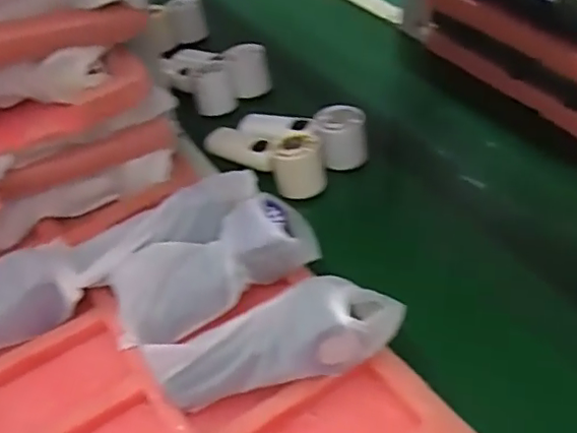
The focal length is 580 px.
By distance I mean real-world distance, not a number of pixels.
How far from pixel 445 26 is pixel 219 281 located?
0.54 metres

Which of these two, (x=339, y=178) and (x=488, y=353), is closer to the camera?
(x=488, y=353)

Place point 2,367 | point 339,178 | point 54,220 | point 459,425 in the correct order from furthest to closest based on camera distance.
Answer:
point 339,178, point 54,220, point 2,367, point 459,425

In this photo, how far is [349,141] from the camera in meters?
0.66

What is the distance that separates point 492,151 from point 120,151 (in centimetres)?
43.1

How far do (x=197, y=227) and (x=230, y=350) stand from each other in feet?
0.45

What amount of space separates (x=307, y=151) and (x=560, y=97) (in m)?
0.35

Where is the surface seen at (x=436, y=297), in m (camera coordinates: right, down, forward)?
(0.148, 0.081, 0.588)

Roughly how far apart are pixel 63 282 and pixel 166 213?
0.10 m

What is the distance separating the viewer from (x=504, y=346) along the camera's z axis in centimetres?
55.0

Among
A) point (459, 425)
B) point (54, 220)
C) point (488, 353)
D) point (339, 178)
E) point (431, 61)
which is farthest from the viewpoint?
point (431, 61)

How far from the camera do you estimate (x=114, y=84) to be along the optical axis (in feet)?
1.74

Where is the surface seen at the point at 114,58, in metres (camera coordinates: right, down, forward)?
(-0.167, -0.151, 0.558)

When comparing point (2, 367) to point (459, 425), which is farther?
point (2, 367)

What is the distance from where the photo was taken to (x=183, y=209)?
53.4 centimetres

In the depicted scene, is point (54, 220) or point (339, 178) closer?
point (54, 220)

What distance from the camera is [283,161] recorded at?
0.62 m

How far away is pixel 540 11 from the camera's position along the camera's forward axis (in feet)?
2.21

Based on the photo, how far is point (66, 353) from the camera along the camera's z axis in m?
0.49

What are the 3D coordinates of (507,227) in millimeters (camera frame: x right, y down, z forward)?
(229, 11, 613)

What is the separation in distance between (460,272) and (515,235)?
0.230 ft

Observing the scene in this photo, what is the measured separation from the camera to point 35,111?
1.835 ft

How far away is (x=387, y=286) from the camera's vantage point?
59.6 centimetres
